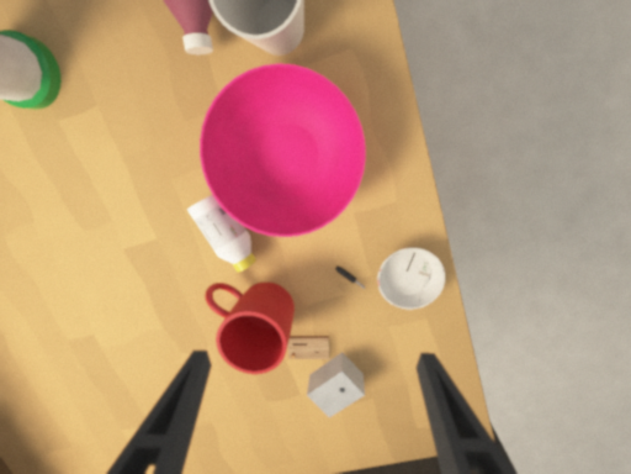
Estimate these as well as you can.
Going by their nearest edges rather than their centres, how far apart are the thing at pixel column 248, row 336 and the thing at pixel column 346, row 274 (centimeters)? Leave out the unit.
7.9
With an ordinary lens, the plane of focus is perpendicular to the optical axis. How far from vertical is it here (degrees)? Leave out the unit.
73
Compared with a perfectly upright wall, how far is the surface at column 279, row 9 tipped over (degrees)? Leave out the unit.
90
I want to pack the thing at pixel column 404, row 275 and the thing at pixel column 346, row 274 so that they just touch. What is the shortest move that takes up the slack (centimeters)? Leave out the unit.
2.4
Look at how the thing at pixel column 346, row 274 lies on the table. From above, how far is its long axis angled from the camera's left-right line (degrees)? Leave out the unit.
36
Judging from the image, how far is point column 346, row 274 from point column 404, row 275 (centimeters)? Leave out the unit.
8.1
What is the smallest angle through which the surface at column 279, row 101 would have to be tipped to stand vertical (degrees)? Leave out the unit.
51
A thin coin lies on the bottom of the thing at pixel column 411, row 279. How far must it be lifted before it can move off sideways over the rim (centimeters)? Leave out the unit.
2.0
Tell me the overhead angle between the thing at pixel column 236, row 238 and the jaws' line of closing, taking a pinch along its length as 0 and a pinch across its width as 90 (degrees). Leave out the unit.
60
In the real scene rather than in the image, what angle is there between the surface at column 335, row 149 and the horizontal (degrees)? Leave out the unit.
37
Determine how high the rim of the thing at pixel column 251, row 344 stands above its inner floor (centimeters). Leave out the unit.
9.4
